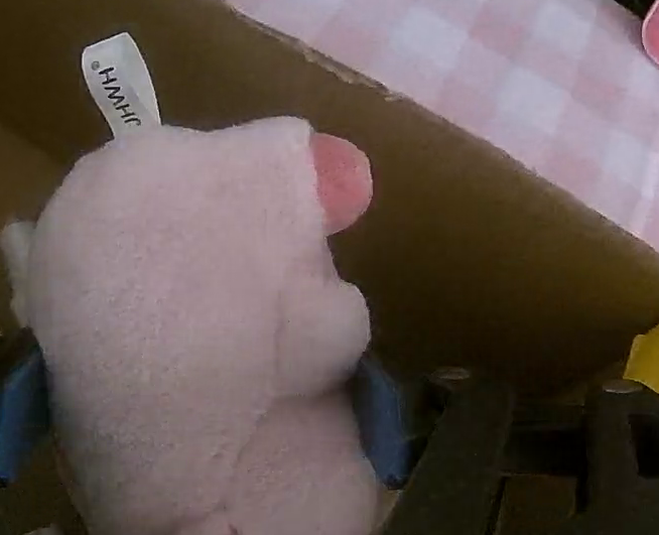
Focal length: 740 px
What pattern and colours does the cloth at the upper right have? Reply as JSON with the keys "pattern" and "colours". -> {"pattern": "checked", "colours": ["pink", "white"]}
Which sits in front relative to the camera, point (567, 149) or point (443, 130)? -> point (443, 130)
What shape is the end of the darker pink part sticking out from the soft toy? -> Rounded, like a dome
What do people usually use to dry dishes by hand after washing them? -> A dish towel
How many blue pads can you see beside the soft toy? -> Two blue pads
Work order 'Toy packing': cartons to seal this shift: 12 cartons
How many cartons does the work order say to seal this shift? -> The work order says to seal 12 cartons this shift.
How much distance separates the camera from point (218, 183)? Use cm. Digits only. -> 11.8
Point (515, 305) and the pink plush toy seen at (210, 296): which of them is farther from the lens? -> point (515, 305)
